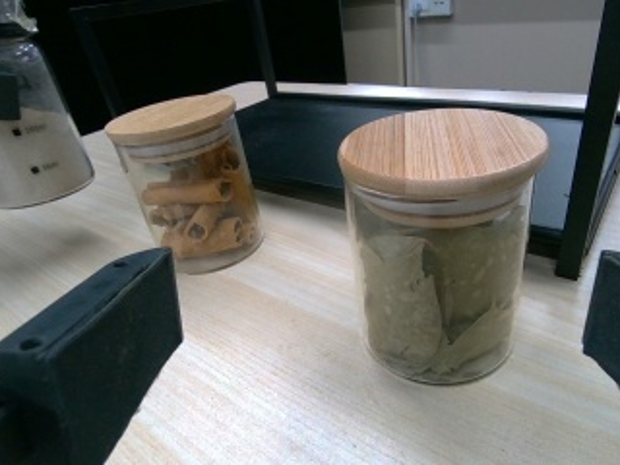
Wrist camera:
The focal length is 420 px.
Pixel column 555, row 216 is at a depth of 9 in.
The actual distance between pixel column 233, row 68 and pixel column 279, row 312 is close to 40 in.
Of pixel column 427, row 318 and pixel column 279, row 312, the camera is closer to pixel column 427, row 318.
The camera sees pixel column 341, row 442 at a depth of 5 in.
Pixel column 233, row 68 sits 42 in from the camera.
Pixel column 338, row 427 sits 6 in from the camera.
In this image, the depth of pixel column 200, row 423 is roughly 6 in.
